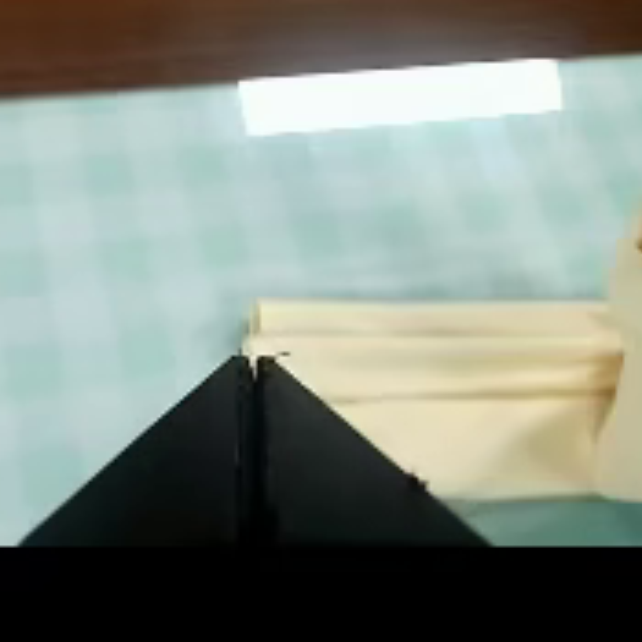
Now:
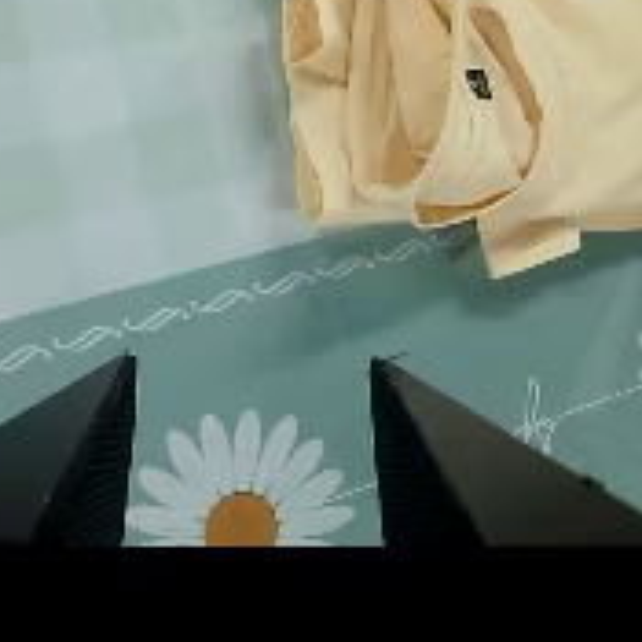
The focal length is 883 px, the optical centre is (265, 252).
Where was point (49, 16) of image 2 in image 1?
[85, 366]
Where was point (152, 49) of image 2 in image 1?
[155, 388]
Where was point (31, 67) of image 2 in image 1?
[70, 401]
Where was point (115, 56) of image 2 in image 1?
[129, 393]
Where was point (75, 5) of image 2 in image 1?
[103, 359]
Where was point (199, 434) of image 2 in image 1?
out of view
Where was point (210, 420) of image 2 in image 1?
out of view
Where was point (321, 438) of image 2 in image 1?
out of view
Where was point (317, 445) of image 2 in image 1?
out of view
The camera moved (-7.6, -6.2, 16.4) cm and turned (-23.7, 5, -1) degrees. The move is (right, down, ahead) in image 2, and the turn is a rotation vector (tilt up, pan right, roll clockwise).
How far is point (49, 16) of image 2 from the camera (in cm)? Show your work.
In image 1: (85, 366)
Lens distortion: small
Without the rotation = (85, 366) rotated by (23.7, -5, 1) degrees = (-5, -13)
Shift in x = -5 - 49 = -54 px
Pixels from centre = -5 - 265 = -270 px
Depth = (focal length * move right - pixels from centre * move ahead) / shift = (883 * (-7.6) - (-270) * 16.4) / (-54) = (-6710.8 - (-4428)) / (-54) = -2282.8 / (-54) = 42.3 cm
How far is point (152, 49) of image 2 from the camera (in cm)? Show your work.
In image 1: (155, 388)
Lens distortion: small
Without the rotation = (155, 388) rotated by (23.7, -5, 1) degrees = (72, 13)
Shift in x = 72 - 152 = -80 px
Pixels from centre = 72 - 265 = -193 px
Depth = (focal length * move right - pixels from centre * move ahead) / shift = (883 * (-7.6) - (-193) * 16.4) / (-80) = (-6710.8 - (-3165.2)) / (-80) = -3545.6 / (-80) = 44.3 cm
